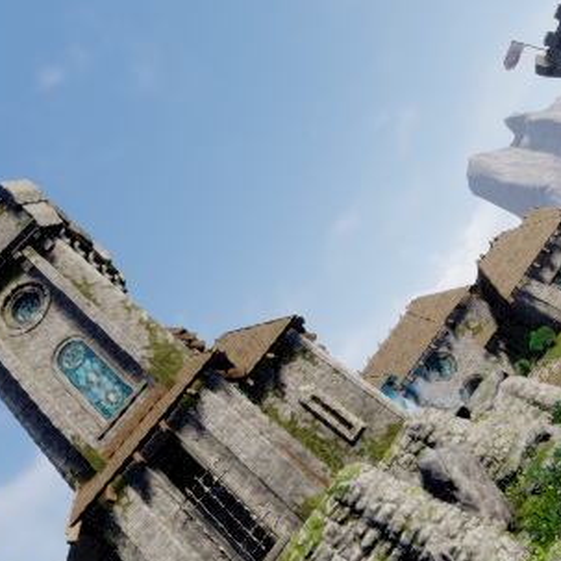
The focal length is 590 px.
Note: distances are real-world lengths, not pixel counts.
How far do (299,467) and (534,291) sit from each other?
79.6ft

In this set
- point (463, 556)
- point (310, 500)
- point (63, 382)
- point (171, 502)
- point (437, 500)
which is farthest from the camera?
point (63, 382)

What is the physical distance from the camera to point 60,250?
25.5 metres

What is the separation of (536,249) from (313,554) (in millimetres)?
27674

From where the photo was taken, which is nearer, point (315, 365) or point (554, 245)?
point (315, 365)

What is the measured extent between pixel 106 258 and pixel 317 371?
49.0 feet

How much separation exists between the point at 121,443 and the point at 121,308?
17.2ft

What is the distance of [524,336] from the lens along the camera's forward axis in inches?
1484

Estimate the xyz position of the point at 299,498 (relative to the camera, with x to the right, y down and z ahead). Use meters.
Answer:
(0.51, 6.20, 17.87)

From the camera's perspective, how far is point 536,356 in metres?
36.9

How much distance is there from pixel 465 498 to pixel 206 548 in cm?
761

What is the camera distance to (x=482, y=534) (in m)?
15.1

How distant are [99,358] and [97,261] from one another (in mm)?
8061

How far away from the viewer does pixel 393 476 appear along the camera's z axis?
17.2 metres

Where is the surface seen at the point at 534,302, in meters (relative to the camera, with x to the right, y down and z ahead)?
(15.44, 1.17, 36.76)

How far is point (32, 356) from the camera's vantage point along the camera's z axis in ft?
76.0

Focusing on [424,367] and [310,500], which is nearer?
[310,500]

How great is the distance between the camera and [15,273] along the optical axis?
83.3 ft

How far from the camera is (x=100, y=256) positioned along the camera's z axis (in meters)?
29.7

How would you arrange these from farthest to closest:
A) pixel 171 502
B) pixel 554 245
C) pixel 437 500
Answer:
pixel 554 245
pixel 171 502
pixel 437 500

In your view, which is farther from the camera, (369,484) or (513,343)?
(513,343)

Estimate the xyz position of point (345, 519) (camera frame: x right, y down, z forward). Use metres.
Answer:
(1.73, 6.37, 16.86)

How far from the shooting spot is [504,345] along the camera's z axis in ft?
128
